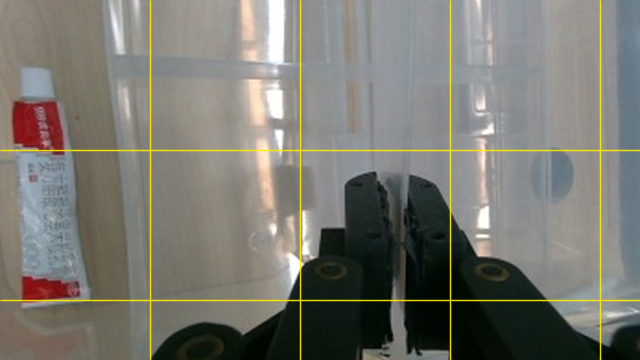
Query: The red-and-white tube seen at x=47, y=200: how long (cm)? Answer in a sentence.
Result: The actual length of the red-and-white tube seen at x=47, y=200 is close to 13.6 centimetres.
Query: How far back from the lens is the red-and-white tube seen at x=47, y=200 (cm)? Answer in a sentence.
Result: The red-and-white tube seen at x=47, y=200 appears at a camera distance of 22.3 centimetres.
